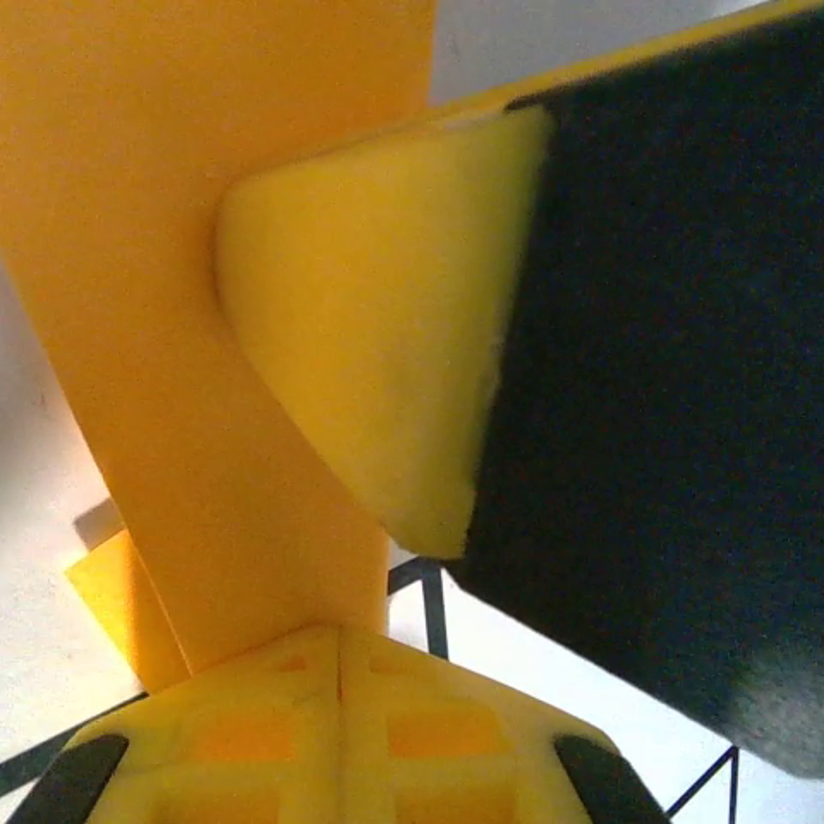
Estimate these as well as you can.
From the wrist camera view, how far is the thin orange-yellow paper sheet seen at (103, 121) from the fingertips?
About 72 mm.
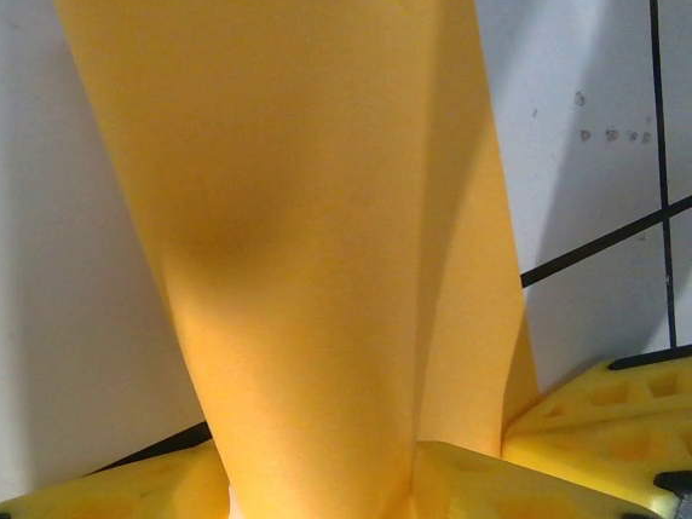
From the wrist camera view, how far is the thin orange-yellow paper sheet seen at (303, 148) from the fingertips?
About 60 mm.
